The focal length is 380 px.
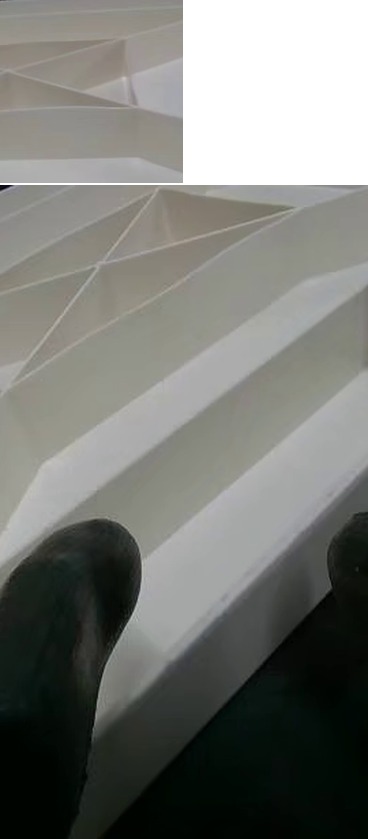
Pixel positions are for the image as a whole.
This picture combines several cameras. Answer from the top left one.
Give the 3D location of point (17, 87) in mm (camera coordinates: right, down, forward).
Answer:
(-51, -3, 257)

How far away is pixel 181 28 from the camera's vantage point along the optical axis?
320 mm

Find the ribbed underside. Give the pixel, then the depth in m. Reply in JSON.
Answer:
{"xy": [50, 91], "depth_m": 0.247}

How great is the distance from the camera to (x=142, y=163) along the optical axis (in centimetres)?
21.5

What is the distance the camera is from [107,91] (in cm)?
29.6

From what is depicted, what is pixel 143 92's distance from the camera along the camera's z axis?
283mm

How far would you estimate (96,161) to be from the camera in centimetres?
21.9

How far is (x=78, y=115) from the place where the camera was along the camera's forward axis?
0.208 meters

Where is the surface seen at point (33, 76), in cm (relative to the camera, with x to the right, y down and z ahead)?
(-4.4, -1.1, 27.9)

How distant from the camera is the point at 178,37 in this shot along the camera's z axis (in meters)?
0.322

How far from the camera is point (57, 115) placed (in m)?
0.208
